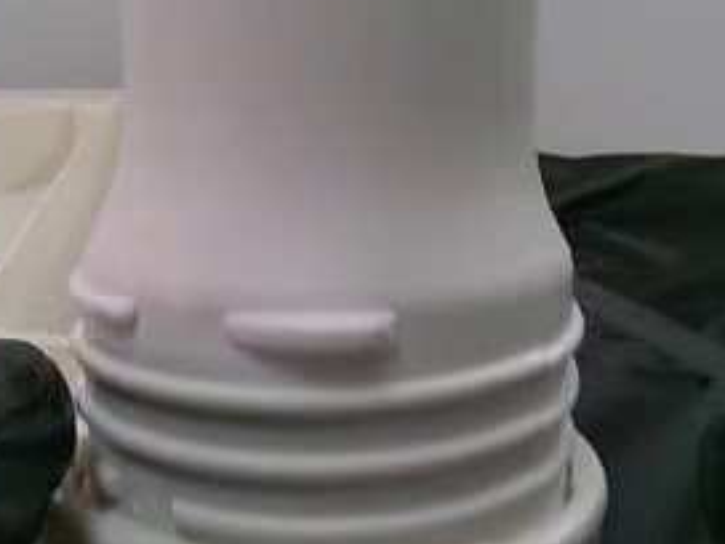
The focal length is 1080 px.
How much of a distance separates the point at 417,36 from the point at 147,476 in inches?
1.72

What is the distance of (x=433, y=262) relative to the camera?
0.09 meters

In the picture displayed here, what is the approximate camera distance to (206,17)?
87mm

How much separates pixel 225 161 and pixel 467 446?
0.103 feet

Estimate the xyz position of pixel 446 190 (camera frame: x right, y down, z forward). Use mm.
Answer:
(7, -7, 90)

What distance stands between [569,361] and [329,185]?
3.0 centimetres

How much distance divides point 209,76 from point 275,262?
16mm

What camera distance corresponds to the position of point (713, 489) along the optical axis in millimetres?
92

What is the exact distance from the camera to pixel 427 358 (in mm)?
89

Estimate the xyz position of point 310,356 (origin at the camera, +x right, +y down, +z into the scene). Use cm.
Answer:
(-0.4, 0.7, 8.7)

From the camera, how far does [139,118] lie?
0.306 feet

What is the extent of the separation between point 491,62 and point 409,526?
0.04m

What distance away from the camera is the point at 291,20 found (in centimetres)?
8.5

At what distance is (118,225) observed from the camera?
9.5cm

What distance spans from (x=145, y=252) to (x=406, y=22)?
0.094 feet

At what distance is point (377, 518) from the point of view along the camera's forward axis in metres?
0.09

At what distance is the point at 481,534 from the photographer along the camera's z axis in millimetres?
94

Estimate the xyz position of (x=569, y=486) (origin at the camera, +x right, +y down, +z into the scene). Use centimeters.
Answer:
(2.0, 2.0, 10.3)
